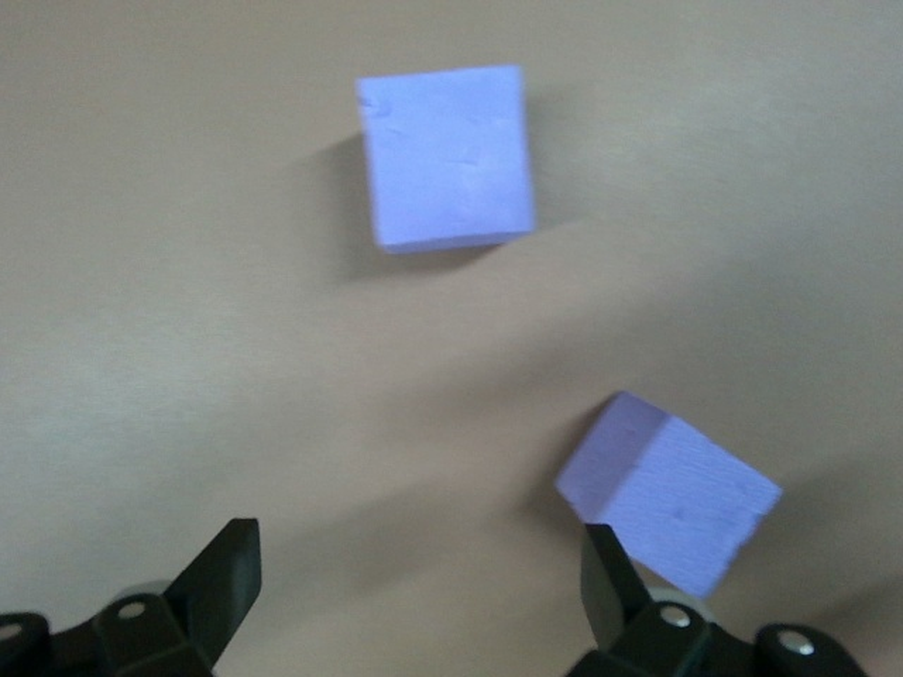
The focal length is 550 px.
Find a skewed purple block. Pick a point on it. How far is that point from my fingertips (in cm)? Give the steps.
Where the fingertips would meet: at (421, 551), depth ≈ 16.4 cm
Skewed purple block: at (670, 491), depth ≈ 22.0 cm
Ahead = object depth - fingertip depth = 22.0 - 16.4 = 5.6 cm
Right of the fingertips ≈ 9.7 cm
Down from the fingertips ≈ -0.3 cm
Straight-line distance = √(ahead² + right² + down²) = √(5.6² + 9.7² + (-0.3)²) = 11.2 cm
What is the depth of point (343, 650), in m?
0.280
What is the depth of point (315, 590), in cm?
27.7
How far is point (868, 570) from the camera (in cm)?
29.3
